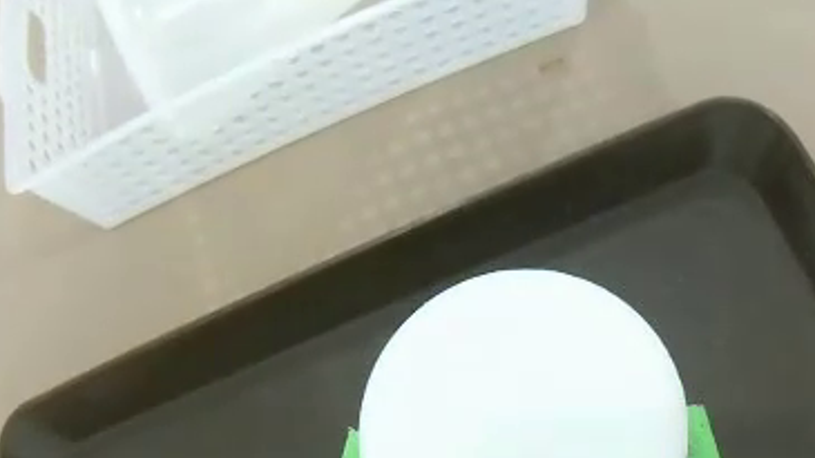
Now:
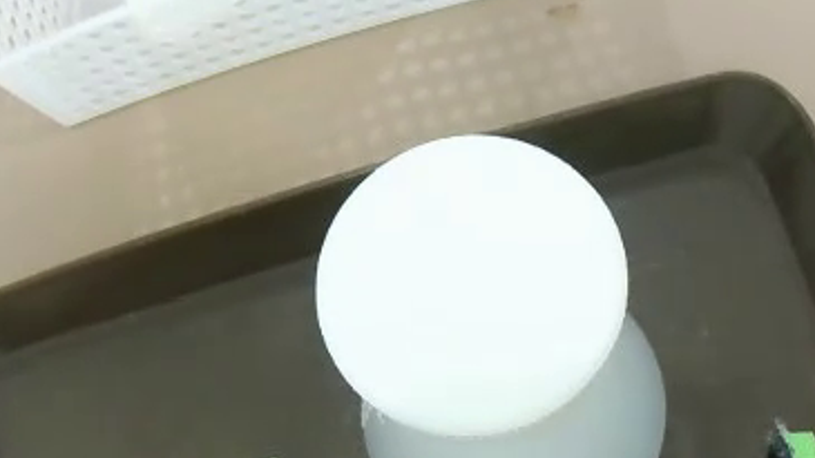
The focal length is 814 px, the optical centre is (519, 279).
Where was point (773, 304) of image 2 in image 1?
[782, 310]
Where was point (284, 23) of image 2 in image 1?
[298, 110]
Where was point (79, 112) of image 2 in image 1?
[118, 214]
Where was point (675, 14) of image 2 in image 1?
[658, 52]
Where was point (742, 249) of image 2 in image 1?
[746, 262]
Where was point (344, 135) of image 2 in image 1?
[366, 206]
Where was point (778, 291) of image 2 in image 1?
[785, 297]
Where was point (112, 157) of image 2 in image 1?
[154, 252]
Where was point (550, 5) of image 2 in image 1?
[541, 60]
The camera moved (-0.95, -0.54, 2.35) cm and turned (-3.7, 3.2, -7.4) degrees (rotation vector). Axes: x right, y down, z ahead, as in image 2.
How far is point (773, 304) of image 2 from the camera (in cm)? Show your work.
In image 1: (782, 310)
Lens distortion: too large to triangulate
Depth ≈ 30.2 cm
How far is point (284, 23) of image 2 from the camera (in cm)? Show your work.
In image 1: (298, 110)
Lens distortion: too large to triangulate
Depth ≈ 32.5 cm
